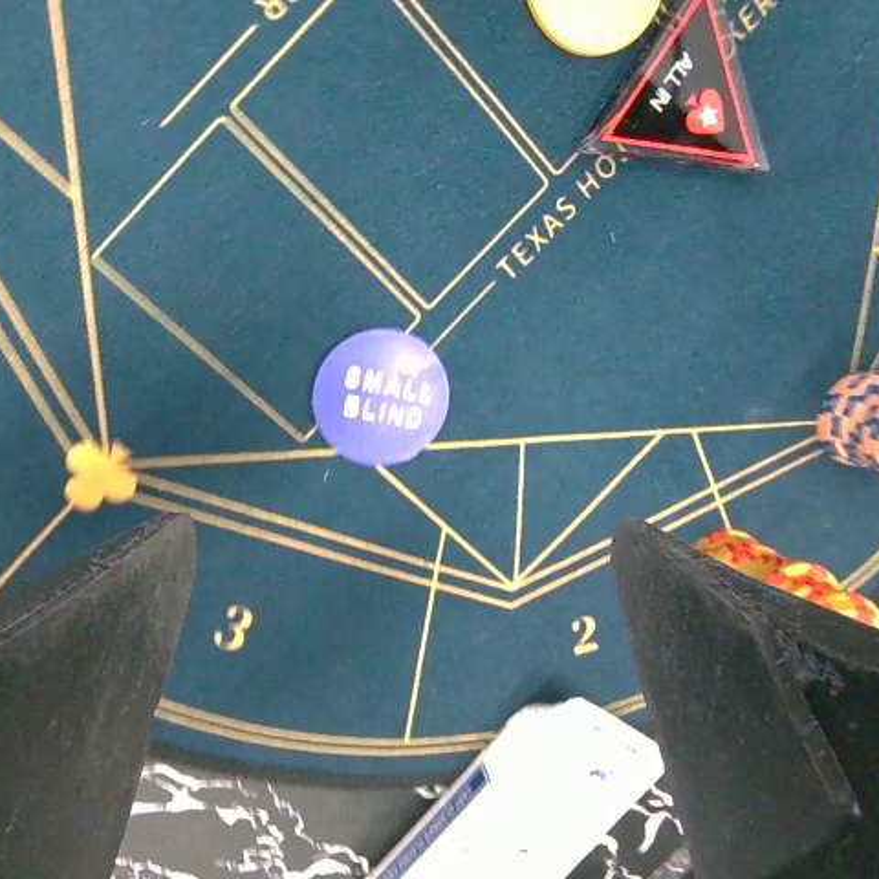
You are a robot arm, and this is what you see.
Prompt: Checking alignment with the triangle marker located at (x=683, y=110): does the arm go left or right?
Response: Pretty sure it's right.

Prompt: sideways offset the yellow disc located at (x=590, y=28) vs gripper
[mm] No need to be exact.
Response: Should be 59 millimeters to the right.

Prompt: Along the approach axis only, how far from the fingertips to the triangle marker located at (x=683, y=110), in mm? No need to be exact.
Response: 159 millimeters along the approach axis.

